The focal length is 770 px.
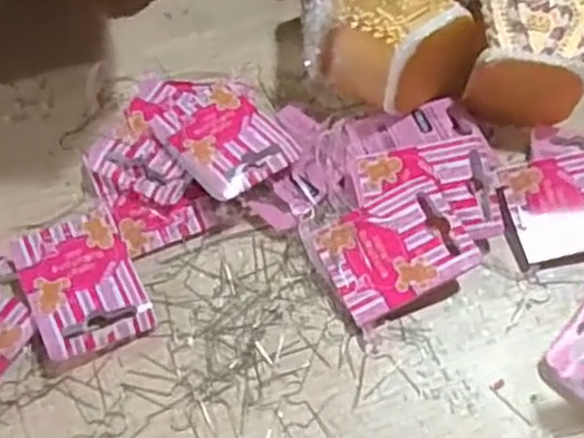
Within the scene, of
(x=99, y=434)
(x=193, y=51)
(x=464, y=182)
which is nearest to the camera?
(x=99, y=434)

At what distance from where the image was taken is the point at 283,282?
329mm

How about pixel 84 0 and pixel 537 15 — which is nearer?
pixel 537 15

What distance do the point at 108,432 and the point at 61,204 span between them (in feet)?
0.35

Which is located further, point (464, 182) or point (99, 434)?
point (464, 182)

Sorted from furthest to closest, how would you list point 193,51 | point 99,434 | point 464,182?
1. point 193,51
2. point 464,182
3. point 99,434

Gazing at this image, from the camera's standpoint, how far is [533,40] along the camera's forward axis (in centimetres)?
34.7

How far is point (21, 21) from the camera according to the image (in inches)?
15.59

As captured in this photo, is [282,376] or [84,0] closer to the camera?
[282,376]

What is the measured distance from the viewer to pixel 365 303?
1.042 feet

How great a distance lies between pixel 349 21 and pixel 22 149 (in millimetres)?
164

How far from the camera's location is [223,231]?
1.115 feet

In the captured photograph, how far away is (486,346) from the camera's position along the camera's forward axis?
1.053 ft

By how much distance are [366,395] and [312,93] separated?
5.97 inches

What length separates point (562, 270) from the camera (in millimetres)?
340

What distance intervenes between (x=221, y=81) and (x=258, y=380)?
14.4 centimetres

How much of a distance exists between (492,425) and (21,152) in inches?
9.45

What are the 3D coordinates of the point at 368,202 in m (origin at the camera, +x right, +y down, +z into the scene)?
(0.033, -0.007, 0.335)

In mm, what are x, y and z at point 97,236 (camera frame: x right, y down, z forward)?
(-84, 8, 326)

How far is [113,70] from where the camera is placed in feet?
1.25

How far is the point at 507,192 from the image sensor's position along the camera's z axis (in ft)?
1.13

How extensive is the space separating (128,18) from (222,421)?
0.22 meters

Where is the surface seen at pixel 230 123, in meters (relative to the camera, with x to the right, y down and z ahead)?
(-0.028, -0.044, 0.347)
